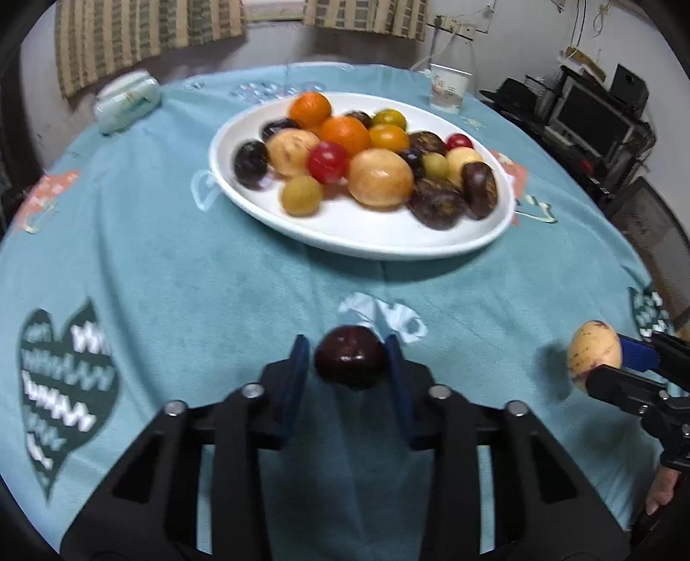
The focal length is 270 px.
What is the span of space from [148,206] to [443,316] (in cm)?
23.7

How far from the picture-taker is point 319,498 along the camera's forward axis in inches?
3.28

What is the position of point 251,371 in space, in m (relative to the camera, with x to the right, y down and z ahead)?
(-0.045, 0.047, 0.115)

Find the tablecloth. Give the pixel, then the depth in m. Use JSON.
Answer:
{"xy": [181, 276], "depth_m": 0.139}

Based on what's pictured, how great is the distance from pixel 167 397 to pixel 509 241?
0.821 feet

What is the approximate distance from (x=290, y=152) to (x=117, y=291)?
6.01 inches

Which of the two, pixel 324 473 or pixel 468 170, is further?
pixel 468 170

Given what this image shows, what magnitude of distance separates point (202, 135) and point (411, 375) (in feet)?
1.02

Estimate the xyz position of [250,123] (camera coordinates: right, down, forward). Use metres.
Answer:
(-0.088, -0.142, 0.209)

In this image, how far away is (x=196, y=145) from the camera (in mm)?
229

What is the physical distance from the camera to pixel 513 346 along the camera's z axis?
0.447 ft

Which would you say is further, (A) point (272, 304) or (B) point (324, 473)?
(A) point (272, 304)

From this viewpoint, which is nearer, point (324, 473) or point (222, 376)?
point (324, 473)

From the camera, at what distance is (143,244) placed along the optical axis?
0.489 feet

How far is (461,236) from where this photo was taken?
17.1 centimetres

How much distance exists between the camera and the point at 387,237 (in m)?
0.17

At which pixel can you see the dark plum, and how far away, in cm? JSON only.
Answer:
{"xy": [350, 361], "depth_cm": 10.5}

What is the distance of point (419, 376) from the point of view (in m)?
0.09

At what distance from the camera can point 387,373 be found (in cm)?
11.1
